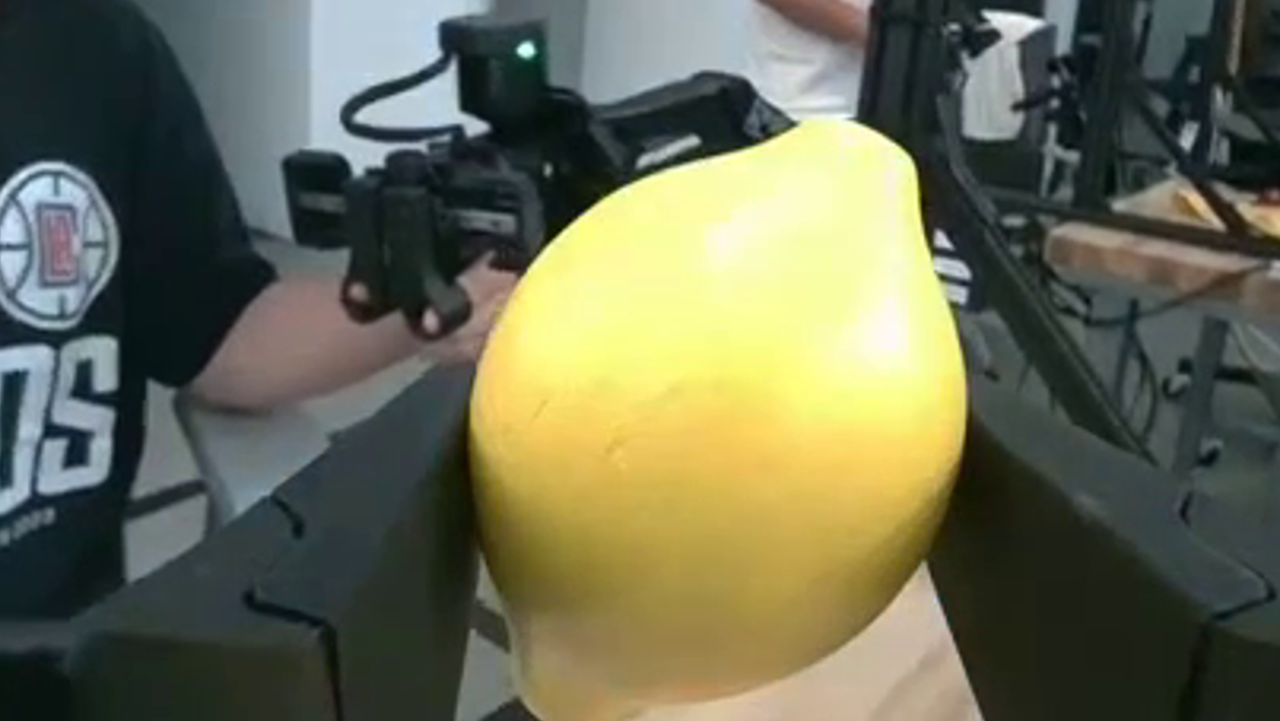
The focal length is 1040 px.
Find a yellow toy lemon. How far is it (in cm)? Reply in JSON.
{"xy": [725, 379], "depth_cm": 8.0}
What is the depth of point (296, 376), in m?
0.805
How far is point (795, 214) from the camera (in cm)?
8.6
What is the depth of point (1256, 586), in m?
0.063
